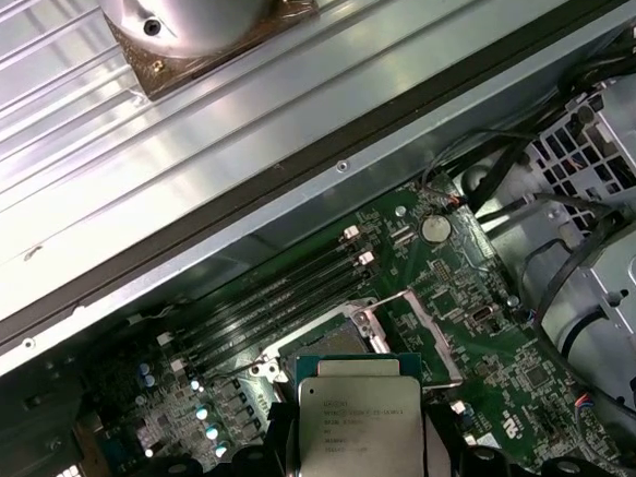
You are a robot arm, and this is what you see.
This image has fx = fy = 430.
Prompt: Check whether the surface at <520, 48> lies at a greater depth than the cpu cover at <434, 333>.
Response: nope

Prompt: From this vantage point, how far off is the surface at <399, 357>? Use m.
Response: Close to 0.152 m.

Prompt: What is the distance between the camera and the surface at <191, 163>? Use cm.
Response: Approximately 33.7 cm.

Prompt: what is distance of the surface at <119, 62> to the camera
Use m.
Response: About 0.352 m.

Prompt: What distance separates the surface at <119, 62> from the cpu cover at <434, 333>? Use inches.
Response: Around 12.8 in.

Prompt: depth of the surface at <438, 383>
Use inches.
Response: 11.6 in, roughly.

